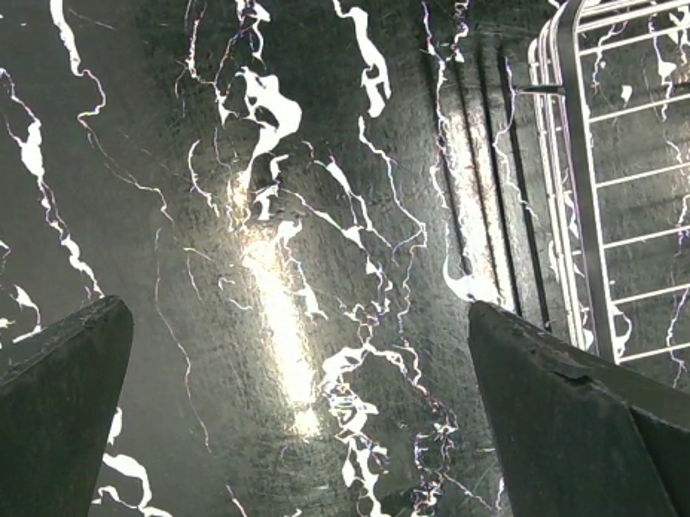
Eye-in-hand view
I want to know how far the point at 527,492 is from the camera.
It's about 117 mm away.
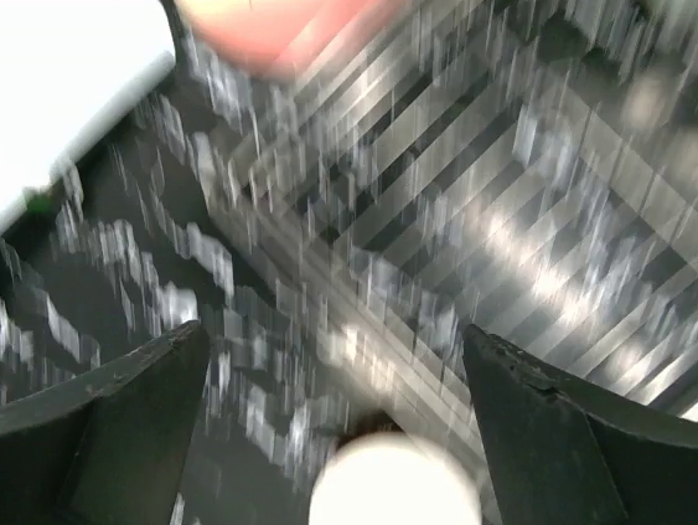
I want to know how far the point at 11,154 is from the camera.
It's about 372 mm away.
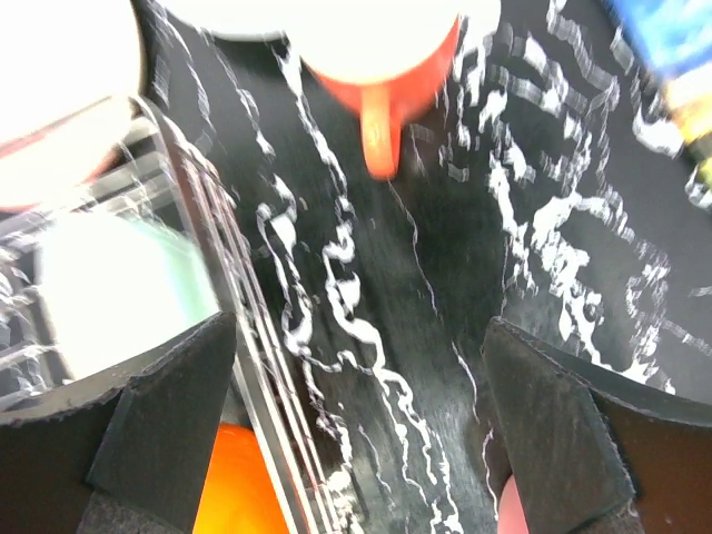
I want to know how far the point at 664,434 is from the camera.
It's about 59 mm away.
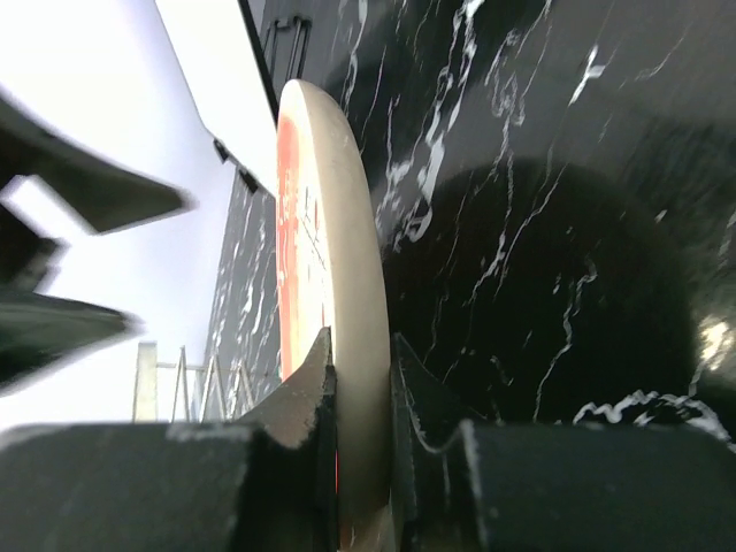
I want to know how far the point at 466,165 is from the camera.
It's about 192 mm away.
